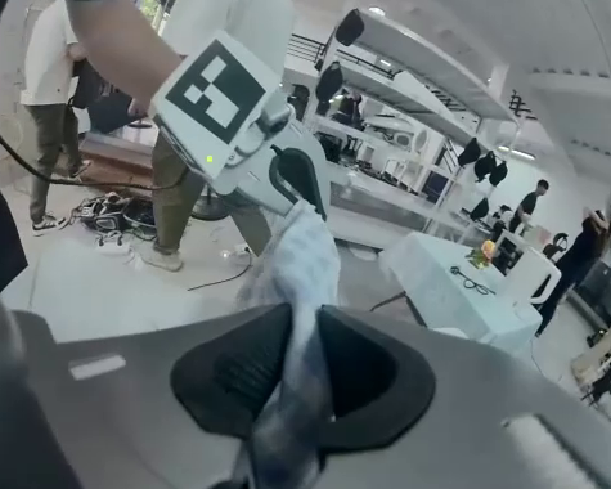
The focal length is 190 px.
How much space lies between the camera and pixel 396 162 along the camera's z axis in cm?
437.2

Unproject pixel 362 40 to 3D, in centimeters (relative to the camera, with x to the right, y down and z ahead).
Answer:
(48.8, -170.4, 105.3)

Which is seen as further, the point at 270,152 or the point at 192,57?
the point at 270,152

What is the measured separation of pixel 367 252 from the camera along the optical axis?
1.922m

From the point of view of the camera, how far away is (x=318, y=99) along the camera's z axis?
1.036m

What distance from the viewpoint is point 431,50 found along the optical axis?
804 mm

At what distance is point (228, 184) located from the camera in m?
0.151

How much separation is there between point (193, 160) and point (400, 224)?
2.673 m

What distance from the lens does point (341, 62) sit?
0.903m

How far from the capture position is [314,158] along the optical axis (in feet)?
0.593

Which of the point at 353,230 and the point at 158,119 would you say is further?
the point at 353,230

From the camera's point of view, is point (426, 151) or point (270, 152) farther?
point (426, 151)

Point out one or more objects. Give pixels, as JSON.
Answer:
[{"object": "cloth", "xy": [297, 260]}]

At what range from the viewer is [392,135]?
4.241 ft

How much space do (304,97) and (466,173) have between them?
2.095 meters

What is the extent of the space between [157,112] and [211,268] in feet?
4.129

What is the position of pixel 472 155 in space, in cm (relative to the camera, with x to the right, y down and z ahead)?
(141.3, -69.1, 119.5)

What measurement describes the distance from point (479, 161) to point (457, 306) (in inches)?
60.80
